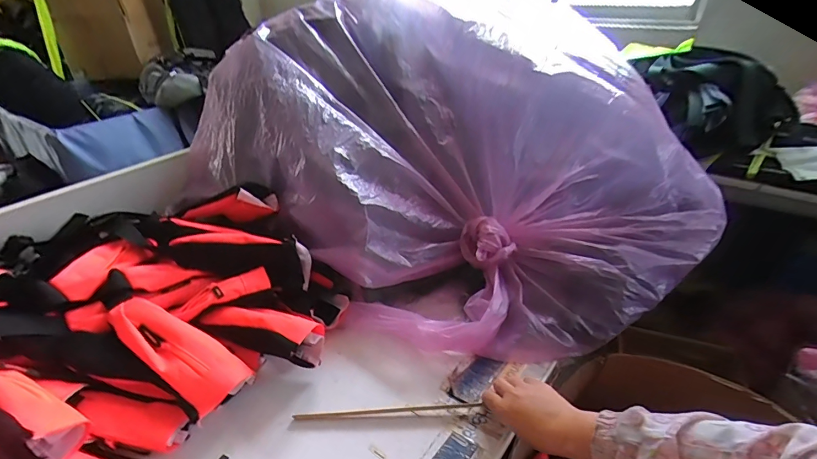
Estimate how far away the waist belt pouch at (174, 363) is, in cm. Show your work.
Endpoints: (124, 301), (224, 400)
Real span ≈ 20.2 cm
Apparent span = √((224 - 124)² + (400 - 301)²) = 141 px
Focal length ≈ 420 px
Depth = focal length · real span / apparent span = 420 · 20.2 / 141 = 60.2 cm
